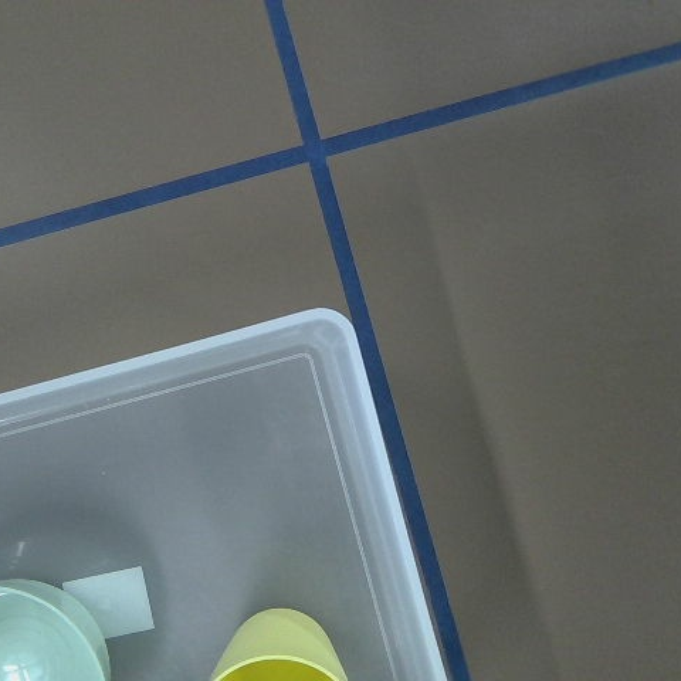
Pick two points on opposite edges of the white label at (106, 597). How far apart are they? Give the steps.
True span ≈ 3.6 cm
Opposite edges: (102, 573), (115, 637)
Span in the image = √((115 - 102)² + (637 - 573)²) = 65 px
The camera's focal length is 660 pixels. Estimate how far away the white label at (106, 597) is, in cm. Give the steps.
Distance = focal length × true span / span in the image = 660 × 3.6 / 65 = 36.6 cm
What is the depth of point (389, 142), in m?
0.37
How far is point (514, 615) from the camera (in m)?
0.36
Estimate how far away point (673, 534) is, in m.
0.36
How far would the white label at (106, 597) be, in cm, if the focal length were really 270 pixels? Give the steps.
Distance = focal length × true span / span in the image = 270 × 3.6 / 65 = 15.0 cm
